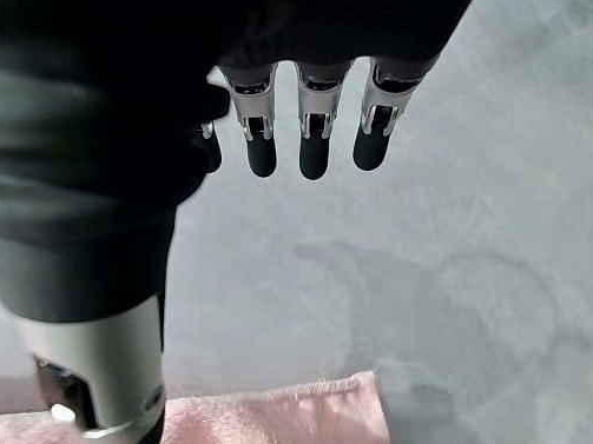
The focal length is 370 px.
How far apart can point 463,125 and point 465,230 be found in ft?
0.352

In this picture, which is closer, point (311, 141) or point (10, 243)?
point (10, 243)

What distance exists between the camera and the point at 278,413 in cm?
26.7

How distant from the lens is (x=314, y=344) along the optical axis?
0.289 meters

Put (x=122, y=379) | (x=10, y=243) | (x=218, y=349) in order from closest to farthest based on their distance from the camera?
(x=10, y=243) < (x=122, y=379) < (x=218, y=349)

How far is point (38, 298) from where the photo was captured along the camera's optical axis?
0.201ft

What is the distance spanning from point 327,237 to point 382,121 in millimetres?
167

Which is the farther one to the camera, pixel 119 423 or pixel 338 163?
pixel 338 163

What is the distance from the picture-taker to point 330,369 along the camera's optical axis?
0.293m

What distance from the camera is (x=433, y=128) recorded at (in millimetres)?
379

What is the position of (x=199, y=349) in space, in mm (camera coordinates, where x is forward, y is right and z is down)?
(247, -67, 88)

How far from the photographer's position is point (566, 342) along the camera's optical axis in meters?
0.441

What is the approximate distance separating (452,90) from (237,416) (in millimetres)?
364

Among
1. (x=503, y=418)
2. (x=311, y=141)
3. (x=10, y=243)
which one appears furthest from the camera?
(x=503, y=418)

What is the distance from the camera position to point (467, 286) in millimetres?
376

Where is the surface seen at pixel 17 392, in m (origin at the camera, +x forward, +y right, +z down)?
(0.198, -0.161, 0.098)

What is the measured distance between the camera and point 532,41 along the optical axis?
471 millimetres

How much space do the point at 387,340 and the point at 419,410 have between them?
2.96 inches

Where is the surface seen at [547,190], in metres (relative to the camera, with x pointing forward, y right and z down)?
(0.455, 0.291, -0.035)

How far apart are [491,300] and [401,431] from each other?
16.6cm

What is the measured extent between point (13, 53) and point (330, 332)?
0.283 m

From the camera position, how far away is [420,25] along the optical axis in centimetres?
8.2

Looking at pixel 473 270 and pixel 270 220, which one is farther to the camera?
pixel 473 270
